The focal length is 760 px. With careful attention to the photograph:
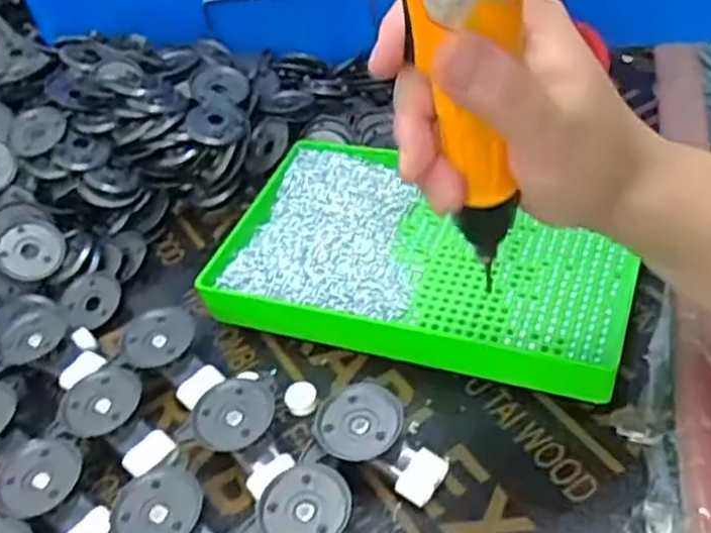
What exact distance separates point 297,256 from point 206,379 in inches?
3.86

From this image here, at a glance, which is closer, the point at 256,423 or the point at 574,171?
the point at 574,171

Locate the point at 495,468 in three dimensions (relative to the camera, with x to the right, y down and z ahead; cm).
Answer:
(7.0, 10.2, 38.2)

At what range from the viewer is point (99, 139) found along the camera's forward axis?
549 mm

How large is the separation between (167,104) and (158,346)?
0.18 metres

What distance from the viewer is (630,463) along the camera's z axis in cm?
37.1

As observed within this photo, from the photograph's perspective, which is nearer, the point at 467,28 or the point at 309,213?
the point at 467,28

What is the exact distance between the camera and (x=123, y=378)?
430 millimetres

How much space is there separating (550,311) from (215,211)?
256mm

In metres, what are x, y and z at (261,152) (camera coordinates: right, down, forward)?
(-0.066, -0.080, 0.540)

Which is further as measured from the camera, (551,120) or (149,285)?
(149,285)

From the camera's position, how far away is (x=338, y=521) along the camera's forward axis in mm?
353

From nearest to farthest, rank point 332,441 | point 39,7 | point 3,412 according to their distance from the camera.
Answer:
point 332,441, point 3,412, point 39,7

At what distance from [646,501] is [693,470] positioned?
0.085 feet

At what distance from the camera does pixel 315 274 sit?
47.9 cm

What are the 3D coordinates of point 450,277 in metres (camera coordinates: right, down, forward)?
(0.058, 0.006, 0.463)

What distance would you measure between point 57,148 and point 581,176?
390 millimetres

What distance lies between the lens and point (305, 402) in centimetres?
42.7

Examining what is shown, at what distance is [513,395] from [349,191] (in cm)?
18.1

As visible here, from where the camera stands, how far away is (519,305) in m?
0.44

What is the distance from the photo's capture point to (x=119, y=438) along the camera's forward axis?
1.377 ft

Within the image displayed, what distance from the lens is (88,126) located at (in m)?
0.55

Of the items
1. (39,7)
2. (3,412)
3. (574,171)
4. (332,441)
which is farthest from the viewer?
(39,7)
